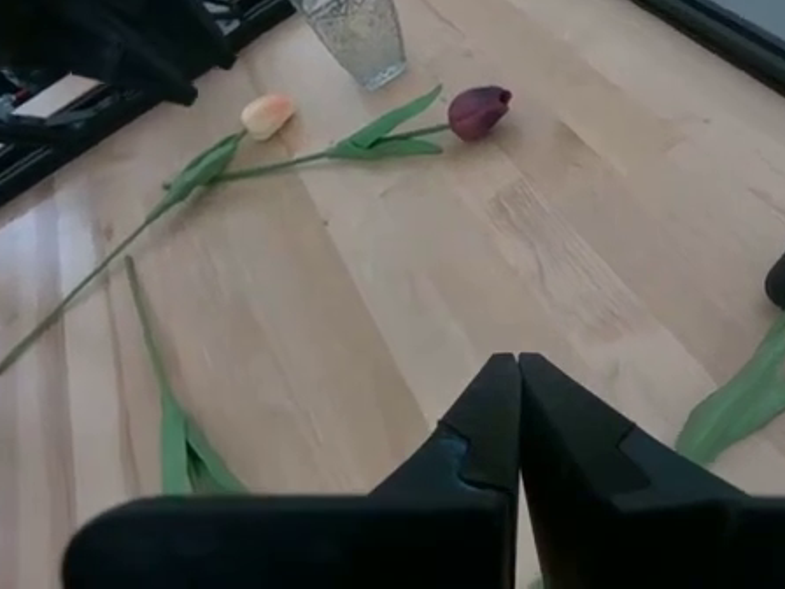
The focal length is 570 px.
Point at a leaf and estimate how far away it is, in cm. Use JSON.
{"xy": [400, 114], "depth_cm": 42.7}
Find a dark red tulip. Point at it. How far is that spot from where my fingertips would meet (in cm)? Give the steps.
Where the fingertips would meet: pixel (521, 373), depth ≈ 10.9 cm
Dark red tulip: pixel (477, 107), depth ≈ 40.3 cm
Forward = object depth - fingertip depth = 40.3 - 10.9 = 29.4 cm
Right of the fingertips ≈ -0.3 cm
Down from the fingertips ≈ -13.9 cm
Straight-line distance = √(forward² + right² + down²) = √(29.4² + (-0.3)² + (-13.9)²) = 32.5 cm
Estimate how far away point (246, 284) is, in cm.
42.9
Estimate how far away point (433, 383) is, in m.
0.34
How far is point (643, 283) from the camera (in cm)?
32.7
